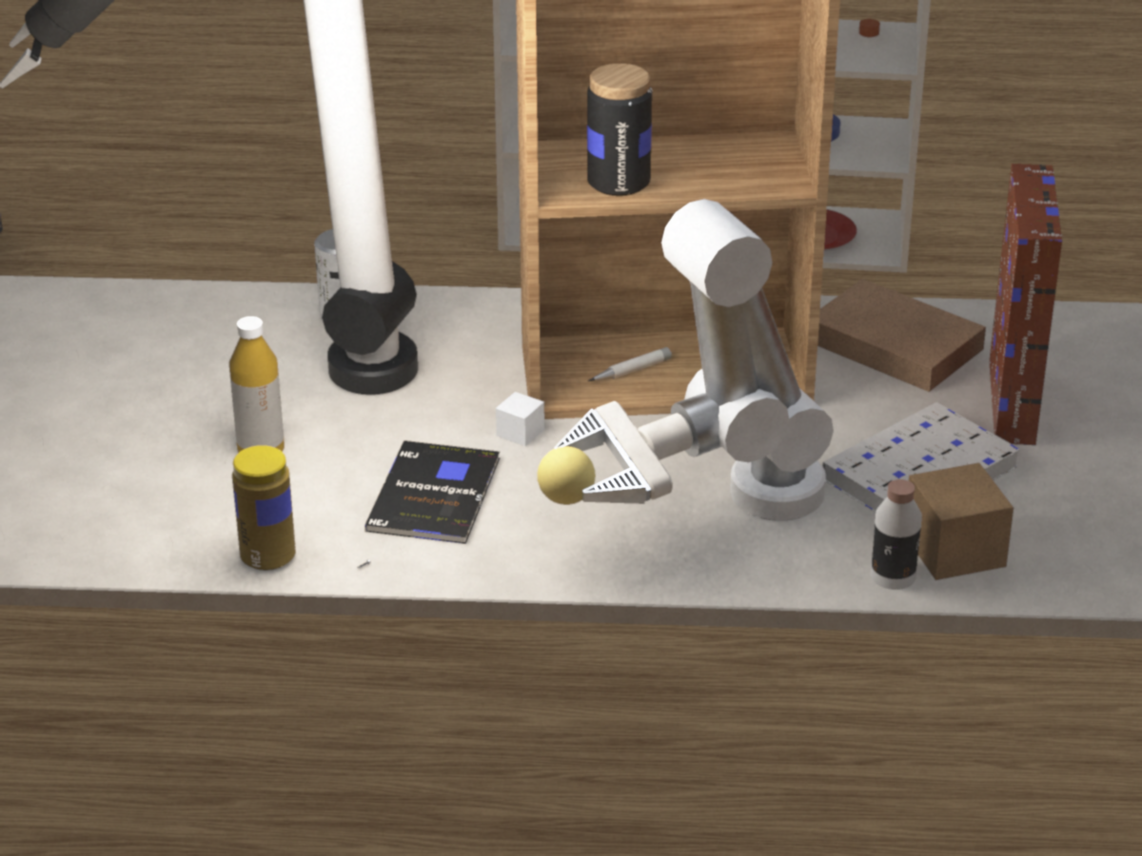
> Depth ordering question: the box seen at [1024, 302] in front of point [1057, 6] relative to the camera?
Yes
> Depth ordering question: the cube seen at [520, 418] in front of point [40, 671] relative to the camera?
Yes
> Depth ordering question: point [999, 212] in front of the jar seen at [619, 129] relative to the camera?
No
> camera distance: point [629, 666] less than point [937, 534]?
No
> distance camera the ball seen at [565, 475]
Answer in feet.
Roughly 8.9 ft.
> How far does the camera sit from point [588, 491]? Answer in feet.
That's 9.0 ft.
